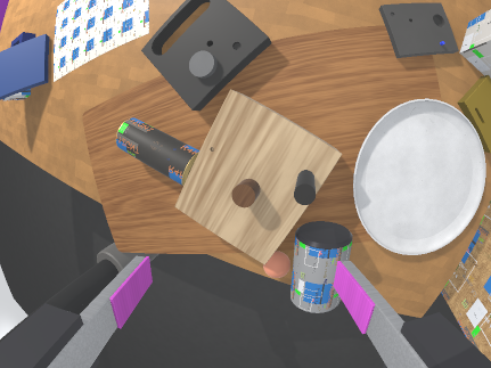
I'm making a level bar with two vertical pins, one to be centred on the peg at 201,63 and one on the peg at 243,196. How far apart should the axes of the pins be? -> 16.7 cm
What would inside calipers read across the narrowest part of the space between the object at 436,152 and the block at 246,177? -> 2.7 cm
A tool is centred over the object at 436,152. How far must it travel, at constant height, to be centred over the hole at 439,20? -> 22.5 cm
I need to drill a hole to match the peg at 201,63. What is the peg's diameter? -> 3.5 cm
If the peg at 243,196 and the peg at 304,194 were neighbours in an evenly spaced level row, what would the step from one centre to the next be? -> 6.6 cm
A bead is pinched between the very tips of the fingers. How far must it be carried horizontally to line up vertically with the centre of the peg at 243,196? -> 4.0 cm
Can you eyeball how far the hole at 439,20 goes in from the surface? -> 1.0 cm
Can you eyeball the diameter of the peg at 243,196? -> 2.6 cm
